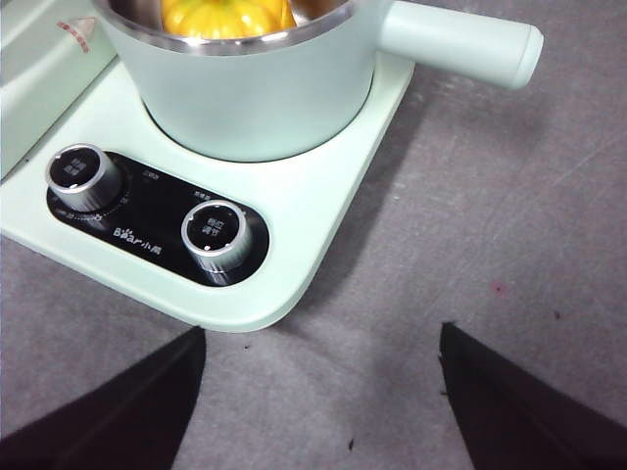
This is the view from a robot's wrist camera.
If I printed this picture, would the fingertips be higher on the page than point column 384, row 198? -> No.
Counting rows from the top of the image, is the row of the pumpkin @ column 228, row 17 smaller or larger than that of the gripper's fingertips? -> The row number is smaller for the pumpkin @ column 228, row 17.
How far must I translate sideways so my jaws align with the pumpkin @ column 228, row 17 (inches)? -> Best guess: 2.1 in left.
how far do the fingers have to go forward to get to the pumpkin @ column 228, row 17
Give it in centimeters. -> Something like 17.4 cm.
